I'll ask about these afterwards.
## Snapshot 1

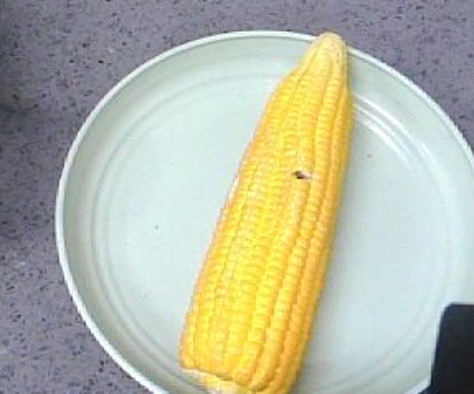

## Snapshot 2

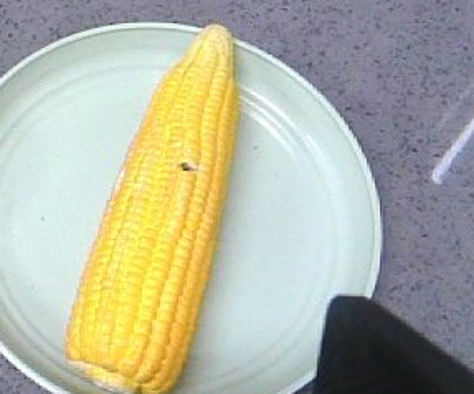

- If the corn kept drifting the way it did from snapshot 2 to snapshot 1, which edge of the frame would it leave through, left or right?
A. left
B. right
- B
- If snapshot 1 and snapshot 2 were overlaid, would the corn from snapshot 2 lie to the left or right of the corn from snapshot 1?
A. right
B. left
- B
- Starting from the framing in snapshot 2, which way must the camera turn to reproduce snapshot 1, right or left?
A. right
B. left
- B
